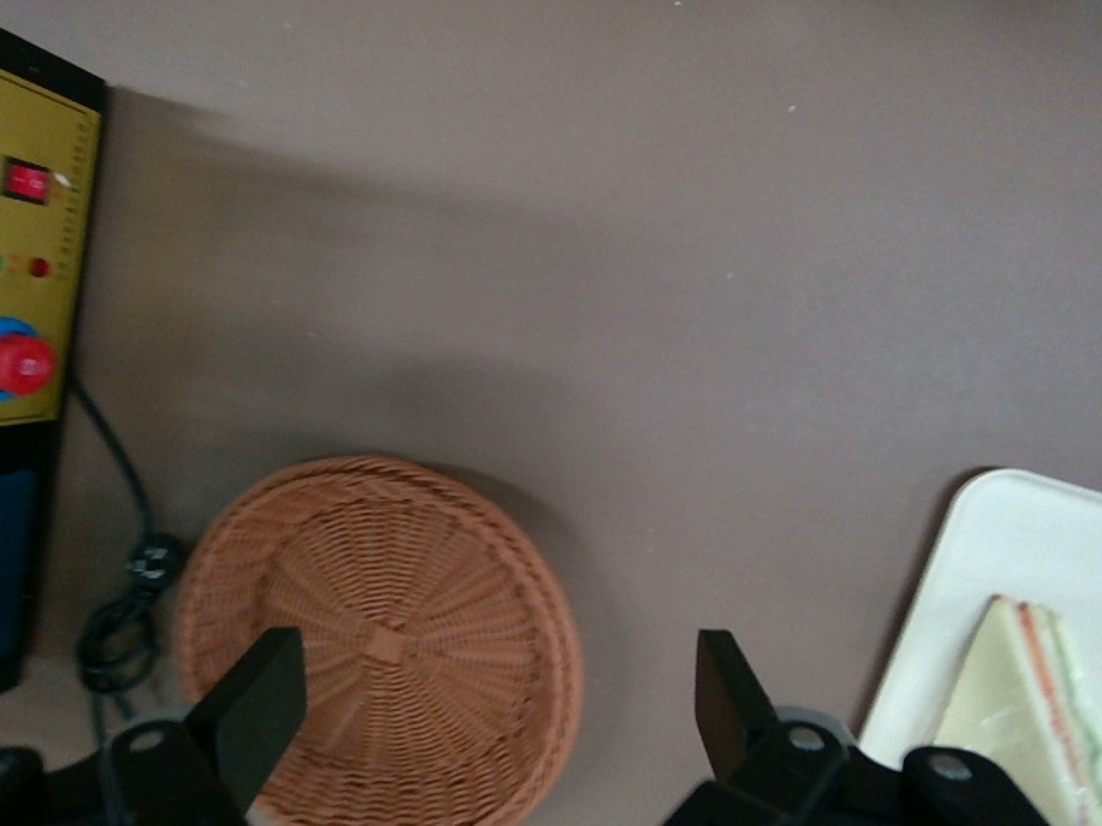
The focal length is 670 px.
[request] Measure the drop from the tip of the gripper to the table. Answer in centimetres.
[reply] roughly 31.5 cm
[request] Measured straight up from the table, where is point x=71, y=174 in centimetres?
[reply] roughly 3.5 cm
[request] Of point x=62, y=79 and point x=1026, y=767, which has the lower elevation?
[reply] point x=1026, y=767
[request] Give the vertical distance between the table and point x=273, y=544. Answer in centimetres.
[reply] roughly 1.9 cm
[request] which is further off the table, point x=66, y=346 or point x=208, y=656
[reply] point x=208, y=656
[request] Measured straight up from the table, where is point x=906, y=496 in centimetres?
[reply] roughly 0.0 cm
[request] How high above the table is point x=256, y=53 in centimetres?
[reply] roughly 0.0 cm
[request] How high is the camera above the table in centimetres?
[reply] roughly 46.9 cm
